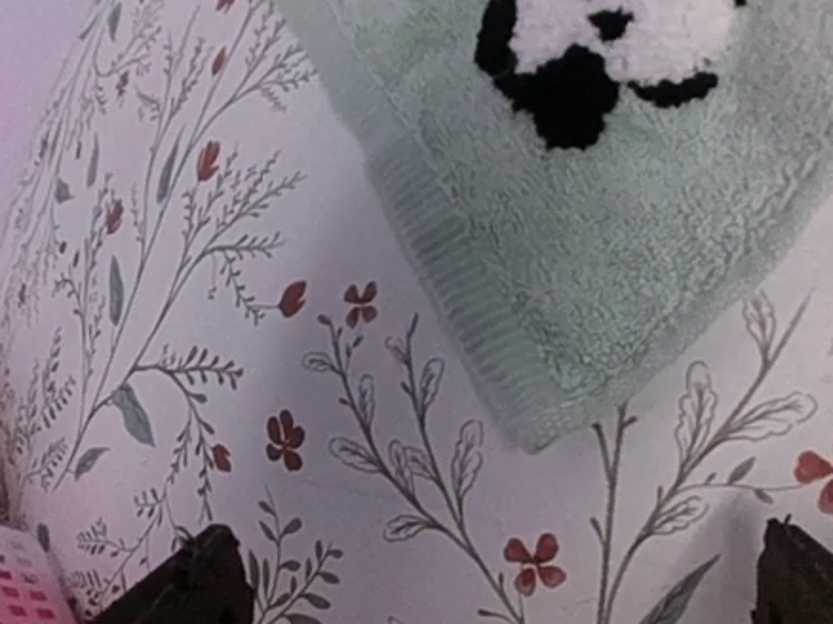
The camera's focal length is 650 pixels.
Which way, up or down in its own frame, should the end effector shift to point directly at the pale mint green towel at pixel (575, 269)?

Up

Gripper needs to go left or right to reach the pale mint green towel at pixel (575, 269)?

Right

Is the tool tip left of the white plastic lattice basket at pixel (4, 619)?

No

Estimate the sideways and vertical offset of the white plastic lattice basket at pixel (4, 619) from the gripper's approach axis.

Left: 7.6 inches and down: 4.7 inches

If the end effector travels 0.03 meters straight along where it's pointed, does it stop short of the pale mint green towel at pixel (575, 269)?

Yes

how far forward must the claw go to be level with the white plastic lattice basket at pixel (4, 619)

About 1.1 inches

